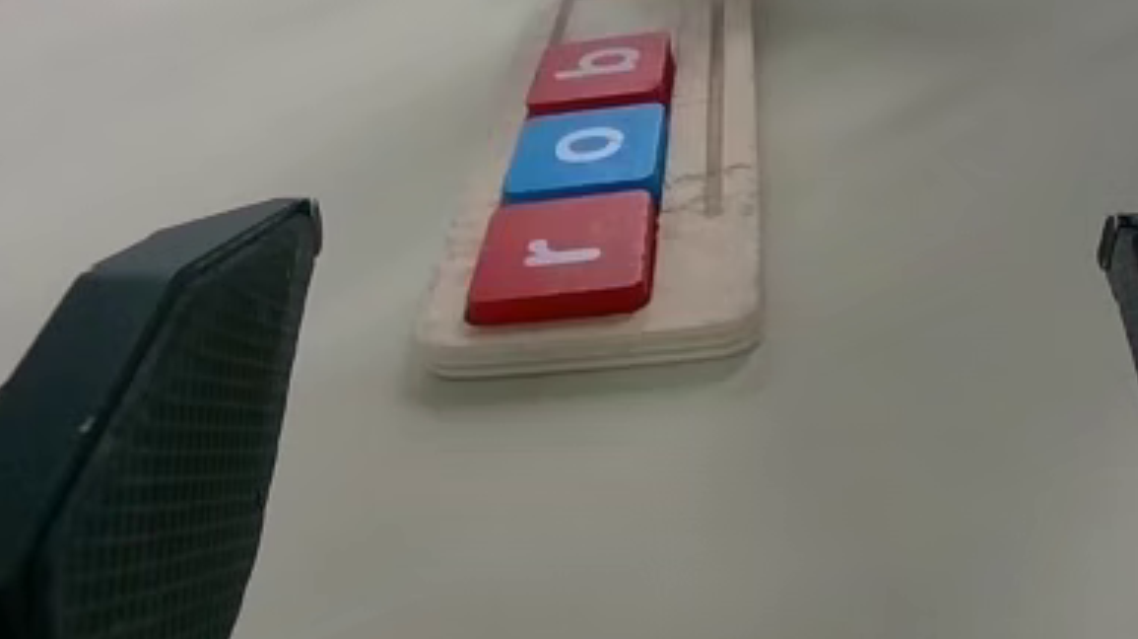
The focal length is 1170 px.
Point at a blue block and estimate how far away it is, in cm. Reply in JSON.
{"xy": [592, 152], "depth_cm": 24.1}
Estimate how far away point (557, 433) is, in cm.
19.1
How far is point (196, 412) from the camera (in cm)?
7.5
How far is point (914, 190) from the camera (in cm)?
23.0
